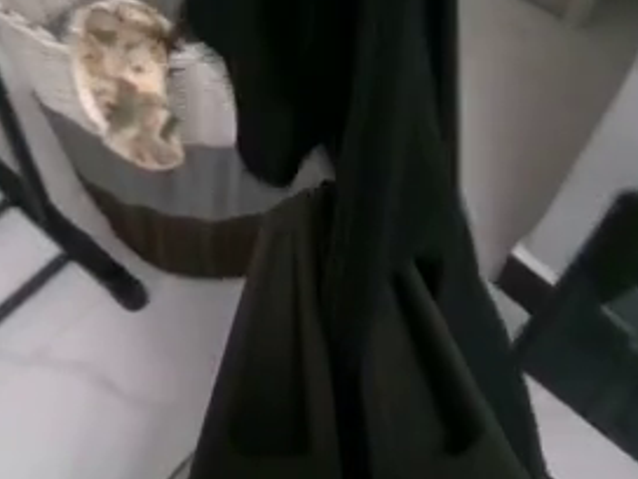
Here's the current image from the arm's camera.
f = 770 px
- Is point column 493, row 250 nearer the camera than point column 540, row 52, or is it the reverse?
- That would be point column 493, row 250.
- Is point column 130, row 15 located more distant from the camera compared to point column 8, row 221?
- no
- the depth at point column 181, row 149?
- 0.823 m, roughly.
